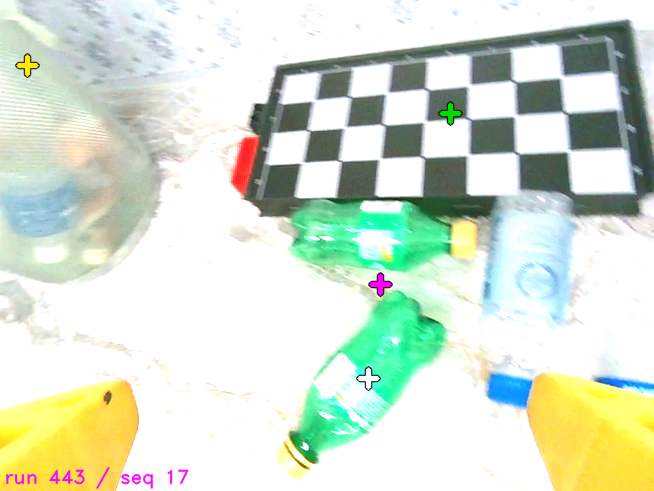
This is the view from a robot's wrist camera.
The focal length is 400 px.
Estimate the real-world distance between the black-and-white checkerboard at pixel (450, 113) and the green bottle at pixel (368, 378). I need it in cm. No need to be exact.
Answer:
25 cm.
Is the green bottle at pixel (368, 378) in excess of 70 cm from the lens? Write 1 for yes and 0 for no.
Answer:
0
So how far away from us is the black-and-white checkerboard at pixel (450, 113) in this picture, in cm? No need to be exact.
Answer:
38 cm.
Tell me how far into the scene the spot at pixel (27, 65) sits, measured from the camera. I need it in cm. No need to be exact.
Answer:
33 cm.
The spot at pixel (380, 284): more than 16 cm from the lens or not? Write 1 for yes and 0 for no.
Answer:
1
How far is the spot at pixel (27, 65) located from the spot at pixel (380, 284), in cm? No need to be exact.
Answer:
36 cm.
